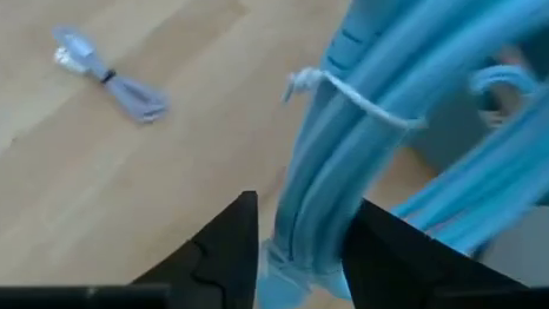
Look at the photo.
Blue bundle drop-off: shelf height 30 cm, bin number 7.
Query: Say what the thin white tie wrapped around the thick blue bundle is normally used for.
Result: Holding loose strands together
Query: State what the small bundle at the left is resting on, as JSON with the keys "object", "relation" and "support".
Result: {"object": "small bundle", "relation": "on", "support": "light wooden surface"}
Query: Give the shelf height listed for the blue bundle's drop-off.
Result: 30 cm
Query: What depth would a depth sensor at the camera report for the point located at (106, 79) in millimetres? No need to be exact.
Result: 334
Query: Give me the direct distance from the coil located at (303, 210) to the point located at (106, 79). (in millimetres) No need to be exact.
Result: 299
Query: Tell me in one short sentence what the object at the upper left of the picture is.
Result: It is a small bundled cable held together with a dark tie.
